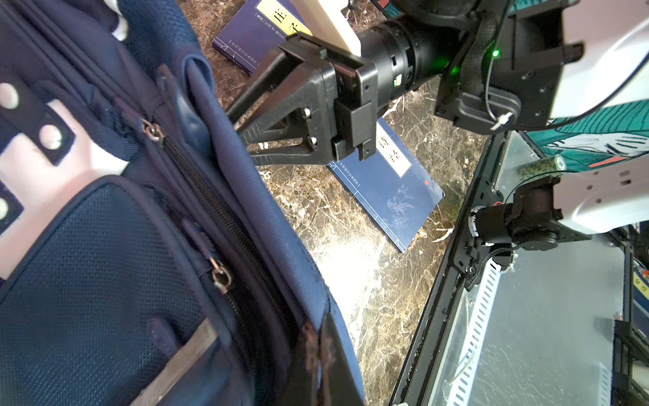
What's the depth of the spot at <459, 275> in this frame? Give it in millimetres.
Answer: Maybe 407 mm.
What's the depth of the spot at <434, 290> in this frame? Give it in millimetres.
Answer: Maybe 381 mm.
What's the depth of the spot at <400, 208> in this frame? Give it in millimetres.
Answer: Maybe 379 mm.
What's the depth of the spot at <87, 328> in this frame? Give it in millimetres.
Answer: Maybe 118 mm.
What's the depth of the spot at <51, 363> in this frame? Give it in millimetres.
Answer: Maybe 114 mm.
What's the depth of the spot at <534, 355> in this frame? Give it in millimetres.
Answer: Maybe 433 mm.
